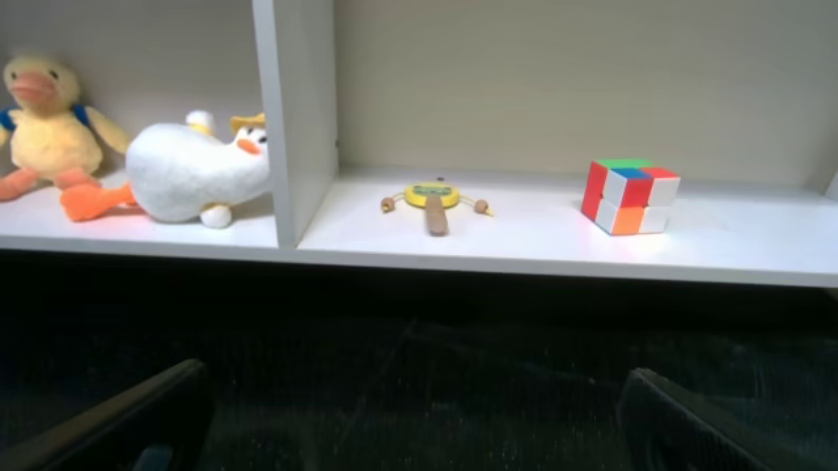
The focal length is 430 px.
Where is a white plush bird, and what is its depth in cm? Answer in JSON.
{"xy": [197, 175], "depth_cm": 31.3}
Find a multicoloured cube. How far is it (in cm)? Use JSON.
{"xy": [633, 187], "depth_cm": 33.5}
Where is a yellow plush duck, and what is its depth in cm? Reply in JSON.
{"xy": [47, 126], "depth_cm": 38.1}
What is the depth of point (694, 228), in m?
0.38
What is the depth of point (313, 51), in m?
0.34
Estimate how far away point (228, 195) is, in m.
0.33
